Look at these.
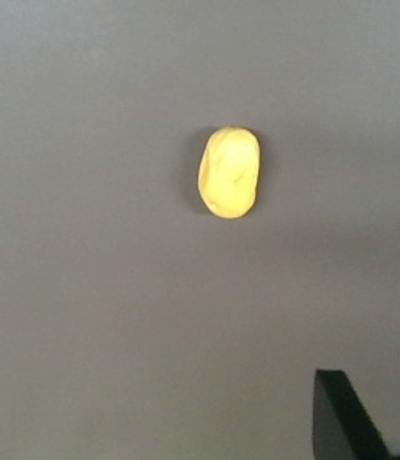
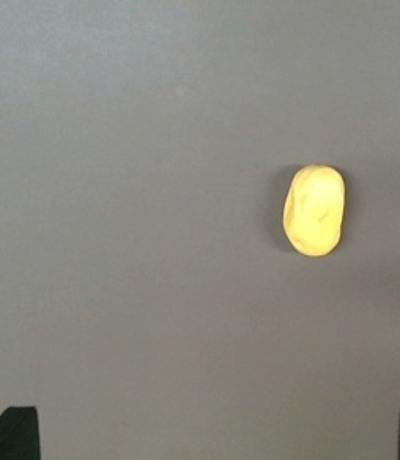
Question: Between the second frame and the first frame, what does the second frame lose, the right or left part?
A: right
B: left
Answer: A: right

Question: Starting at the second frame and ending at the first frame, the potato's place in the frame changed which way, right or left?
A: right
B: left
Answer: B: left

